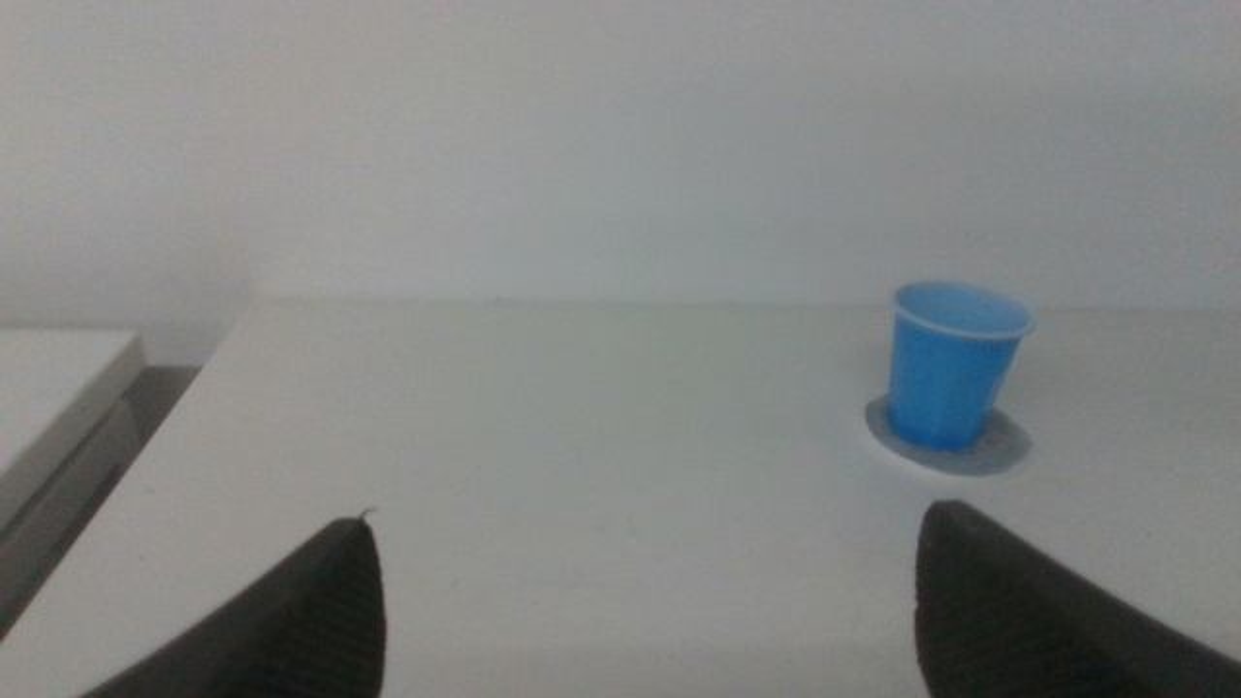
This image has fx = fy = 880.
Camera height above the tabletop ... 0.263 m
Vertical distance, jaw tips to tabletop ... 0.183 m
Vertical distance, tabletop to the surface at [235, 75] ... 0.156 m
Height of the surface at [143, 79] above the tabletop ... 0.152 m
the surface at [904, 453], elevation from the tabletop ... 0.000 m
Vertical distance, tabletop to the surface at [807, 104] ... 0.146 m
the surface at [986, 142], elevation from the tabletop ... 0.121 m
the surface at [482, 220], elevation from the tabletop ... 0.062 m
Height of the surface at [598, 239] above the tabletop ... 0.048 m
